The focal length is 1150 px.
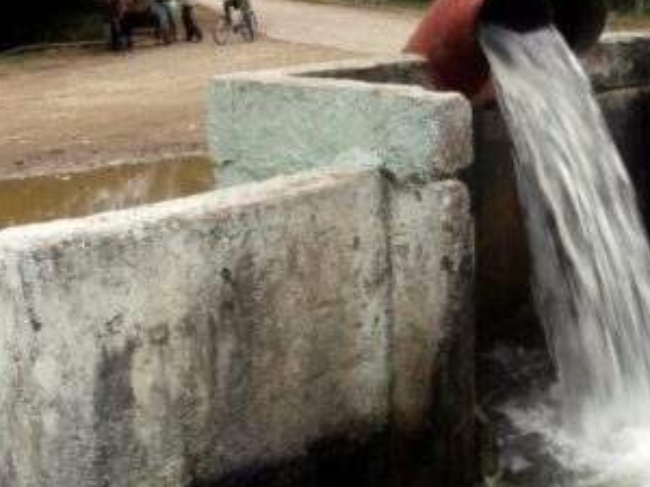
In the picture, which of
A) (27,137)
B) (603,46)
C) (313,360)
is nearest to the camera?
(313,360)

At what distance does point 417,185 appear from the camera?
4.36 metres

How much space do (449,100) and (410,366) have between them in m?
1.06

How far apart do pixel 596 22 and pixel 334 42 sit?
14.5 m

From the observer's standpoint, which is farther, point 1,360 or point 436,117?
point 436,117

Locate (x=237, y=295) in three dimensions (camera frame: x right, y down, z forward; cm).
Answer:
(-29, 17, 387)

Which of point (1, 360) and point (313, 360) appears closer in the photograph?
point (1, 360)

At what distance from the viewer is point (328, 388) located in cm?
432

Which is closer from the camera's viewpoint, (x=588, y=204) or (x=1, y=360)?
(x=1, y=360)

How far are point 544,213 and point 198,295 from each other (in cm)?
241

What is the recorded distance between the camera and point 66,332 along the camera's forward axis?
330 cm

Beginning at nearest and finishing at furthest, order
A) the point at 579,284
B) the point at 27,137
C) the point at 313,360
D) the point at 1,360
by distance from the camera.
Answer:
the point at 1,360 → the point at 313,360 → the point at 579,284 → the point at 27,137

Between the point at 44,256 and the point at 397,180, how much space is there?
1576mm

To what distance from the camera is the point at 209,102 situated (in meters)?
5.00

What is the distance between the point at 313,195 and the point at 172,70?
13.2 meters

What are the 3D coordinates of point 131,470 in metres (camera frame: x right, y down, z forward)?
(-0.60, 0.71, 3.60)

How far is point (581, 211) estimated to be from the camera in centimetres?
563

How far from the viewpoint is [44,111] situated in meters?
13.3

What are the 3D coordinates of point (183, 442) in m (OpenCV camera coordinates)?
(-0.46, 0.65, 3.78)

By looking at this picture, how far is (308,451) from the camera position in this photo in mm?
4285

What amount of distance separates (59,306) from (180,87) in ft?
38.6

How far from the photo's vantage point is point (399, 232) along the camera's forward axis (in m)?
4.42

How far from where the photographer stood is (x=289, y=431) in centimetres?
418
